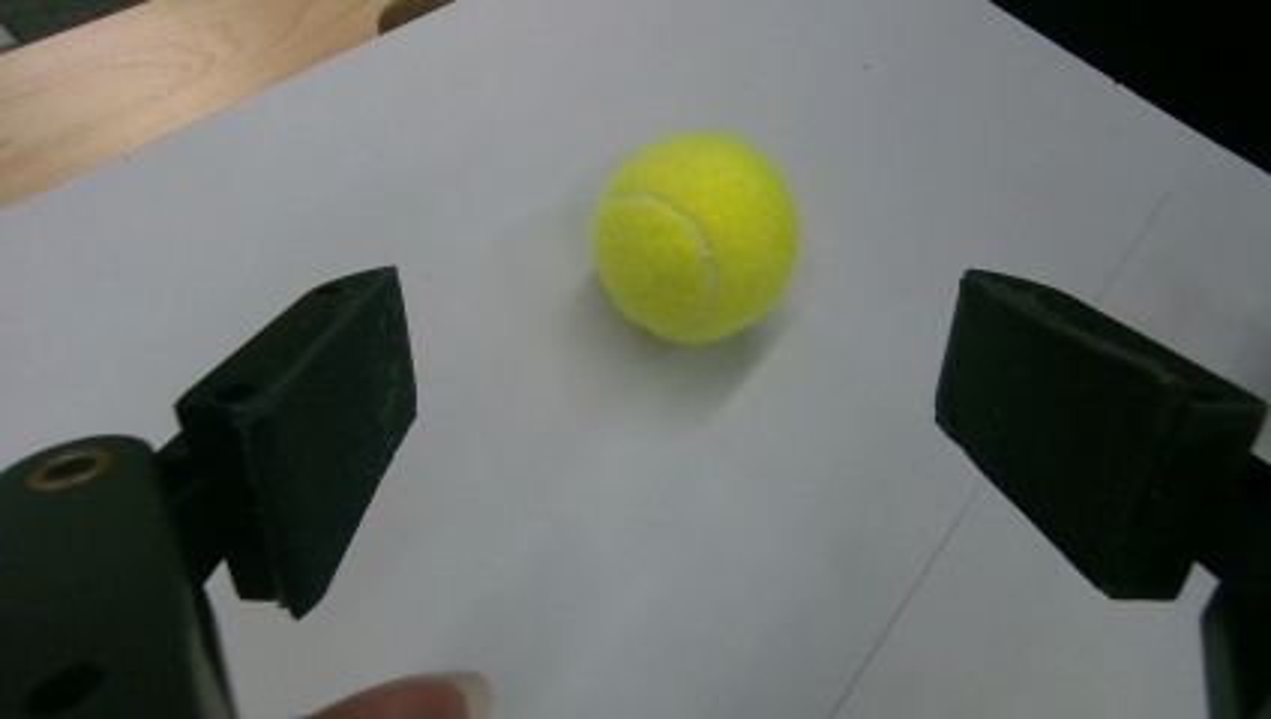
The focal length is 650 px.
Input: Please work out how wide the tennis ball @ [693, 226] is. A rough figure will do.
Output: approximately 0.06 metres
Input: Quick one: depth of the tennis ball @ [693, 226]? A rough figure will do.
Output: approximately 0.18 metres
